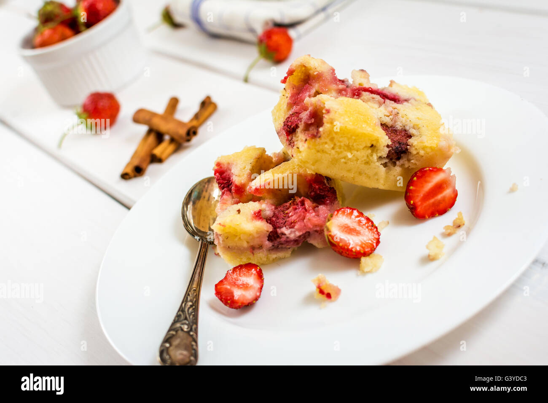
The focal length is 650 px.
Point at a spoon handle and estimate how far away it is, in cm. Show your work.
Position in the image: (186, 320)
Edge pixels: (174, 364), (206, 241)
Span in the image = sqrt((206 - 174)^2 + (364 - 241)^2) = 127 px
Physical span: about 6.3 cm
Depth = focal length * physical span / span in the image = 650 * 6.3 / 127 = 32.2 cm
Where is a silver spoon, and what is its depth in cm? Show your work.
Position in the image: (188, 310)
Edge pixels: (178, 364), (208, 178)
Span in the image = sqrt((208 - 178)^2 + (364 - 178)^2) = 188 px
Physical span: about 10.0 cm
Depth = focal length * physical span / span in the image = 650 * 10.0 / 188 = 34.6 cm
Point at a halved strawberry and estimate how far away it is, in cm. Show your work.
Position in the image: (352, 233)
Edge pixels: (328, 218), (376, 248)
Span in the image = sqrt((376 - 328)^2 + (248 - 218)^2) = 57 px
Physical span: about 3.0 cm
Depth = focal length * physical span / span in the image = 650 * 3.0 / 57 = 34.2 cm
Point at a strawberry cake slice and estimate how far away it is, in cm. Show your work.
Position in the image: (358, 126)
Edge pixels: (279, 101), (449, 156)
Span in the image = sqrt((449 - 279)^2 + (156 - 101)^2) = 179 px
Physical span: about 10.2 cm
Depth = focal length * physical span / span in the image = 650 * 10.2 / 179 = 37.0 cm
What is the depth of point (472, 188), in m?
0.36
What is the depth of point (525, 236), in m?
0.31
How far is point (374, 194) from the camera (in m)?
0.39
